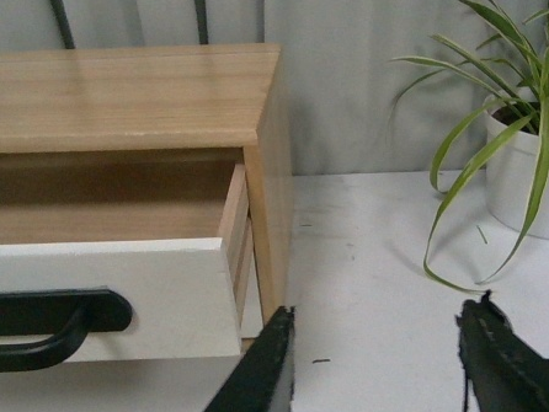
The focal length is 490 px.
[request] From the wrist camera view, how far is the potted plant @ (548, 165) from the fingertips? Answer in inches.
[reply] about 16.9 inches
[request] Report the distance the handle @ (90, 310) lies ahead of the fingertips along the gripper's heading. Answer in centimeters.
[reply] about 11.1 centimeters
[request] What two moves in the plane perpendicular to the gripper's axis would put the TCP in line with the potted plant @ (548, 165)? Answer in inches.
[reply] 8.4 inches to the right and 5.2 inches down
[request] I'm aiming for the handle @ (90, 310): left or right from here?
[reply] left
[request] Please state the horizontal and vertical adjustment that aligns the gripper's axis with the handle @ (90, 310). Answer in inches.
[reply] 4.8 inches to the left and 4.0 inches down
